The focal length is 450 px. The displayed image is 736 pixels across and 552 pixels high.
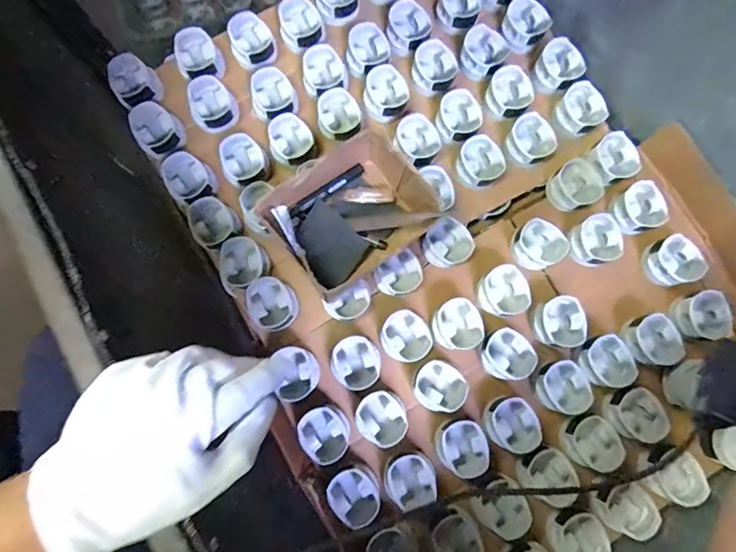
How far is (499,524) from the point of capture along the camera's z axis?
63.0 cm

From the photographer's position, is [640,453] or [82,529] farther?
[640,453]

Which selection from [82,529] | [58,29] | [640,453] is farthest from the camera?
[640,453]

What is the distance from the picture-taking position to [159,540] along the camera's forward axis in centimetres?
28.2

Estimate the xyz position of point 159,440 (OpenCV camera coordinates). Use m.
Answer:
(-0.121, 0.095, 0.259)

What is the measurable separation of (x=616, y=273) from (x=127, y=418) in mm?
745

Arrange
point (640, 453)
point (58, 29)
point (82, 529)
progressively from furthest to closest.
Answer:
1. point (640, 453)
2. point (58, 29)
3. point (82, 529)

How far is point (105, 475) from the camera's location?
0.825ft

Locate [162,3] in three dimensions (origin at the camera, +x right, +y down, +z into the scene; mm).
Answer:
(-479, -635, 1044)

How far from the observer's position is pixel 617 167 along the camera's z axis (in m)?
0.73

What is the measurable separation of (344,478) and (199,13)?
1021 mm

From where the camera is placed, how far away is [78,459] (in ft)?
0.84

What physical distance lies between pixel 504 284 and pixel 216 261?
1.488ft

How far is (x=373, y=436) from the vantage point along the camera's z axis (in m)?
0.65

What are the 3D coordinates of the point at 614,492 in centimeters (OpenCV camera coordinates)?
(34.6, 30.3, 62.9)

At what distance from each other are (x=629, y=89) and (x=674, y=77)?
80 millimetres

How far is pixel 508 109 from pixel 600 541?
0.67m

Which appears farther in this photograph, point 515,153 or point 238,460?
point 515,153

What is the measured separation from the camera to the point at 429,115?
2.513 ft

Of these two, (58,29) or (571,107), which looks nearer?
(58,29)

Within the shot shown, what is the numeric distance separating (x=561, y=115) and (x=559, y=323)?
1.114 ft

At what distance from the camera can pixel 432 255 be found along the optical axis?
70.8 centimetres

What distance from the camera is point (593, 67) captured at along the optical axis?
0.77 m
